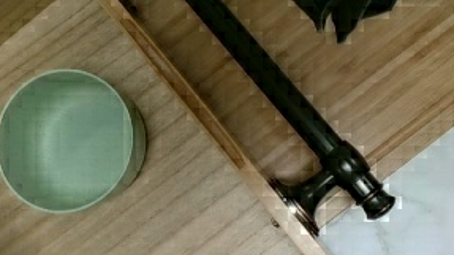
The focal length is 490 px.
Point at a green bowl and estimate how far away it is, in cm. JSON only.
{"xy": [65, 140], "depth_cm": 41.8}
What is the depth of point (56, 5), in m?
0.44
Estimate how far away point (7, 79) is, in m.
0.43
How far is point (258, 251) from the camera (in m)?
0.40
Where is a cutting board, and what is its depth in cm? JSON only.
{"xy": [450, 49], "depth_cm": 42.1}
